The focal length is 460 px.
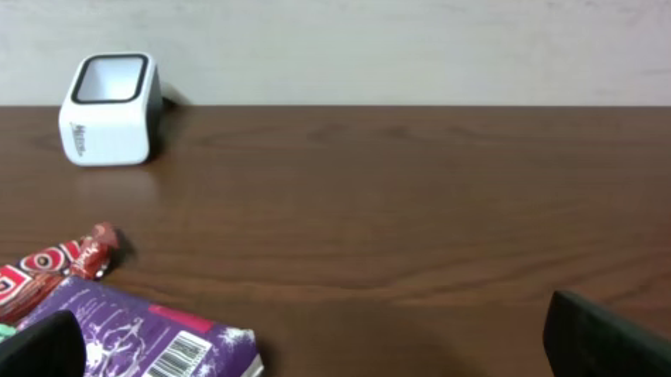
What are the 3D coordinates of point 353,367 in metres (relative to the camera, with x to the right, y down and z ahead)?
(0.010, 0.106, 0.276)

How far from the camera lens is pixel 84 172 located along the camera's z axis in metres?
0.450

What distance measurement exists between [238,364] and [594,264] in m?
0.279

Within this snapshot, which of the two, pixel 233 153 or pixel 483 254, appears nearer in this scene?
pixel 483 254

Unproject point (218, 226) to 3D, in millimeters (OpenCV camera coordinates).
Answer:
(-100, 32, 385)

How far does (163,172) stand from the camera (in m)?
0.454

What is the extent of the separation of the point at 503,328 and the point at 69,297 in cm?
26.1

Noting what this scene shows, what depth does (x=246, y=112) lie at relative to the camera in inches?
22.87

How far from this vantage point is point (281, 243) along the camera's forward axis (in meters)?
0.368

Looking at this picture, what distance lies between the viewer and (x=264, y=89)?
59.1 cm

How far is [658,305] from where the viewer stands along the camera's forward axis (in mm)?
327

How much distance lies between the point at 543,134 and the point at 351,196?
10.38 inches

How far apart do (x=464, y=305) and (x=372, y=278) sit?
0.065m

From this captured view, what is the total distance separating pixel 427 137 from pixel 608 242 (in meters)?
0.213

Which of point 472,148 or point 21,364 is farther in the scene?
point 472,148

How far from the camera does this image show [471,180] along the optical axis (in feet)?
1.497

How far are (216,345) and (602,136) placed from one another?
0.506 metres

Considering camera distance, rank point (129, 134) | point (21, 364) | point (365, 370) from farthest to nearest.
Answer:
point (129, 134) > point (365, 370) > point (21, 364)

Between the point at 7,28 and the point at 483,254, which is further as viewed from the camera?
the point at 7,28

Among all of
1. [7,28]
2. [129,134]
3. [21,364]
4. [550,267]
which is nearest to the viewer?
[21,364]

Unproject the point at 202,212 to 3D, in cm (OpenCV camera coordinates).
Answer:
(-11.8, 2.1, 40.0)

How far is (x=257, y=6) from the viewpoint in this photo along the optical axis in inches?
21.02

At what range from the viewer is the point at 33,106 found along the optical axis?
1.928 feet
